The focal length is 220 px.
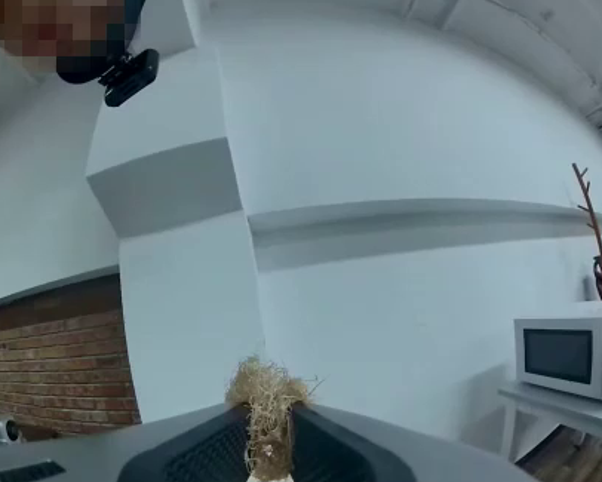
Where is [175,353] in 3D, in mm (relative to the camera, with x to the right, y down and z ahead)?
(-330, 289, 483)

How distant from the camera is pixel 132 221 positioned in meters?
0.544

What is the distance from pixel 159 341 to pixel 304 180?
625 mm

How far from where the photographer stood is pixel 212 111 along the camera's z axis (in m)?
0.536

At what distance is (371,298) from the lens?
0.756m

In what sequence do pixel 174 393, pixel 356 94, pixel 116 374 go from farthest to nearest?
pixel 356 94 > pixel 116 374 > pixel 174 393

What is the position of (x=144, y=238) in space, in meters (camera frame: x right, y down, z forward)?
(-0.446, -0.025, 0.562)

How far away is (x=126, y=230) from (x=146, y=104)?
14.77 inches

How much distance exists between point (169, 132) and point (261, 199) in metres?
0.303

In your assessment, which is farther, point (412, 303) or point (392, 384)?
point (412, 303)

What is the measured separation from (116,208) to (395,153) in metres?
0.898

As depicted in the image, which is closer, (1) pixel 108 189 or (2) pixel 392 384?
(1) pixel 108 189

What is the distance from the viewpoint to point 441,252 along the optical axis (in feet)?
2.803

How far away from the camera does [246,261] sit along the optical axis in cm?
57.5

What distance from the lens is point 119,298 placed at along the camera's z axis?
0.659 metres

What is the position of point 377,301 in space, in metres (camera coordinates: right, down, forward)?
(0.272, 0.205, 0.756)

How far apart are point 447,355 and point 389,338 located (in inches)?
10.99

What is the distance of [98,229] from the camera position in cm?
60.0

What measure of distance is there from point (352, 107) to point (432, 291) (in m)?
0.748

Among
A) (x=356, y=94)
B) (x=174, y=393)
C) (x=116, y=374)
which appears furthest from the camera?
(x=356, y=94)

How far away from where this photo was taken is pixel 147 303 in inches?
20.18

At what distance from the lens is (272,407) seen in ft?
0.277
